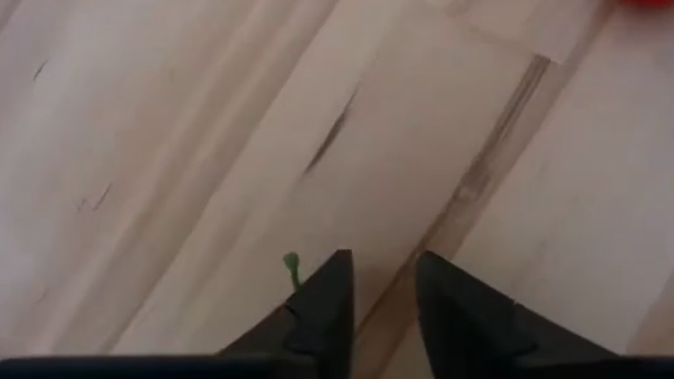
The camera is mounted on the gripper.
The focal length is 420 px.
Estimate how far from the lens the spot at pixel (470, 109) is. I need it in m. The distance between the lens and the spot at pixel (470, 109) is 0.109 m.
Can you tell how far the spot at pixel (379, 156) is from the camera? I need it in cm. From the lens, the spot at pixel (379, 156) is about 11.2 cm away.
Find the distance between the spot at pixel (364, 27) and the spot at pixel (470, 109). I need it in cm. The vector from the spot at pixel (364, 27) to the spot at pixel (470, 109) has a length of 3.8 cm.
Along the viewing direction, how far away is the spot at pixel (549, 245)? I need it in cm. The spot at pixel (549, 245) lies at roughly 9.8 cm from the camera.
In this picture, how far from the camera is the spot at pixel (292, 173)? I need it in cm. The distance between the lens and the spot at pixel (292, 173) is 11.7 cm.
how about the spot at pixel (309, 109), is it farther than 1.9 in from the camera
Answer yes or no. Yes.
